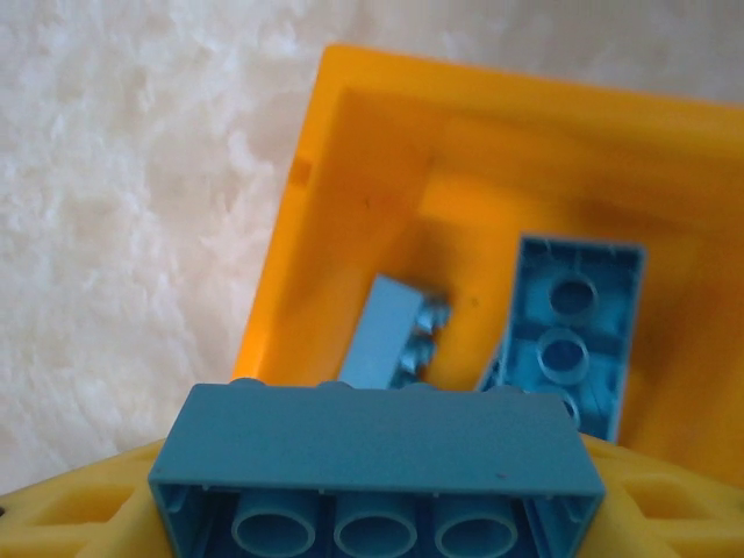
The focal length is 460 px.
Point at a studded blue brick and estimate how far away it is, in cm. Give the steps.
Pixel: (331, 470)
Opposite edges: (152, 469), (594, 469)
Span in pixels = 594 - 152 = 442 px
Physical span ≈ 5.9 cm
Distance from the camera = focal length · physical span / span in pixels = 460 · 5.9 / 442 = 6.1 cm
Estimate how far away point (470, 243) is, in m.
0.182
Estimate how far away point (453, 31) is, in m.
0.187
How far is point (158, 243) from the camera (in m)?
0.258
